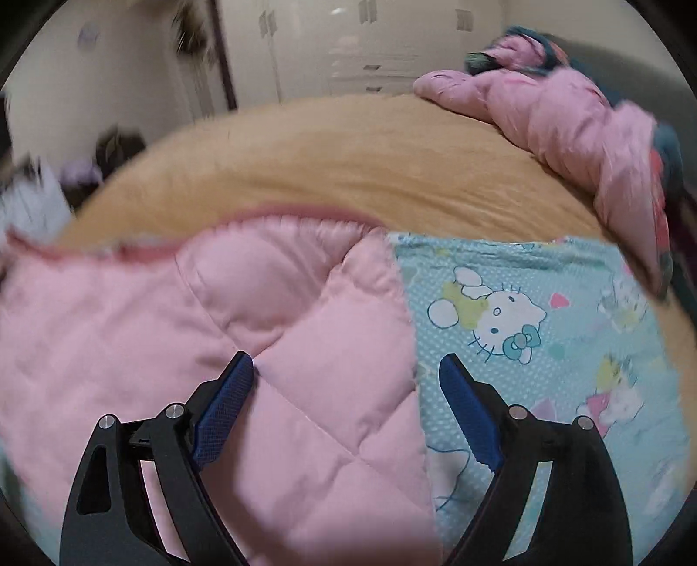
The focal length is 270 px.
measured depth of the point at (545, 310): 22.0 centimeters.
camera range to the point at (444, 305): 23.5 centimeters.
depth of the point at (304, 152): 53.3 centimeters.
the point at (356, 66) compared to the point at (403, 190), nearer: The point at (403, 190).
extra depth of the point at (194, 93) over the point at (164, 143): 102.9 centimeters.
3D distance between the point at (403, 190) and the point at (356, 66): 206.1 centimeters.
